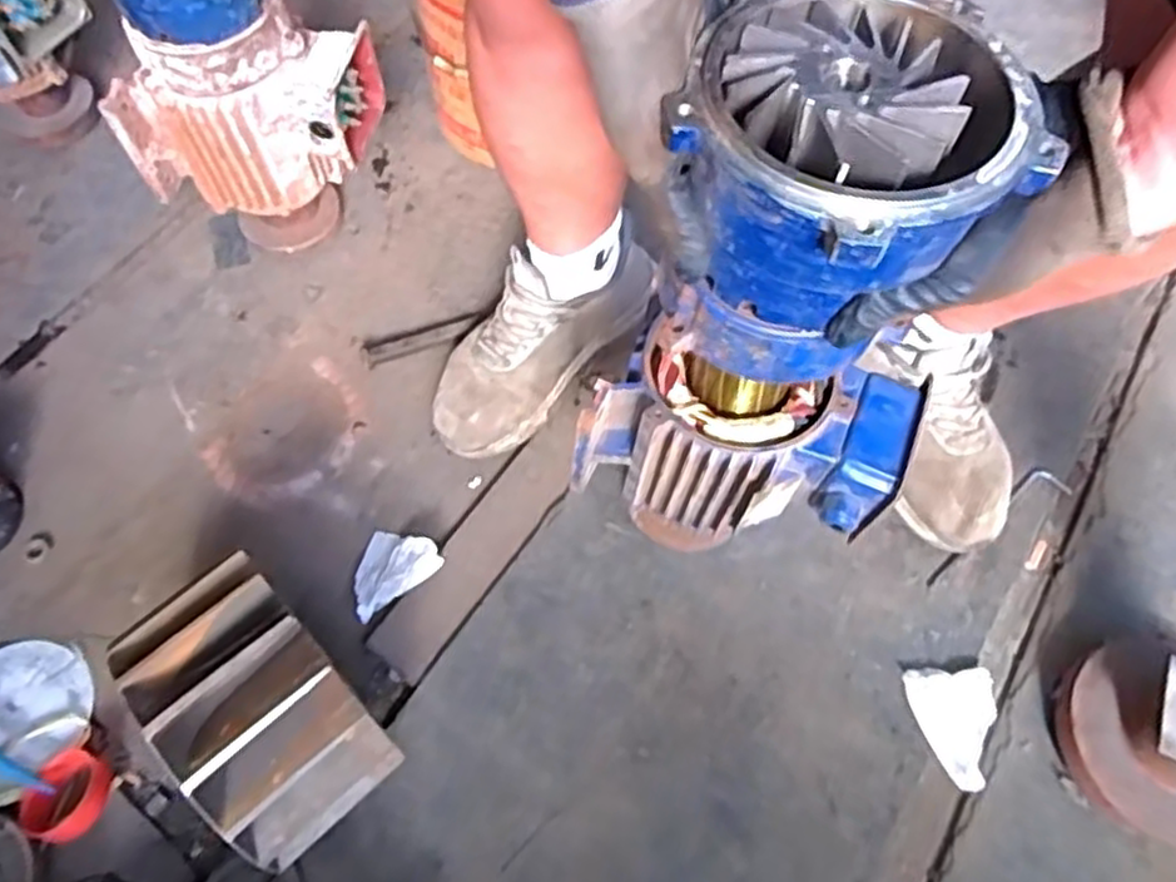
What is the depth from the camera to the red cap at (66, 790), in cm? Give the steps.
Edge pixels: (97, 754), (35, 841)
Real size across the view: about 9.1 cm
Size in pixels = sqrt((97 - 35)^2 + (841 - 754)^2) = 107 px
Focal length: about 860 px
Depth = focal length * real size / size in pixels = 860 * 9.1 / 107 = 73.1 cm
